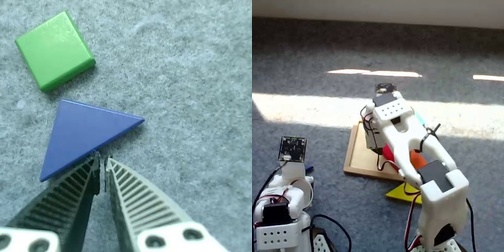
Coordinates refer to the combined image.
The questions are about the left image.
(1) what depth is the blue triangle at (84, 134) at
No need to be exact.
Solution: It's about 5 inches away.
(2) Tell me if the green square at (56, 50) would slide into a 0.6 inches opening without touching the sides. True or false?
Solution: false
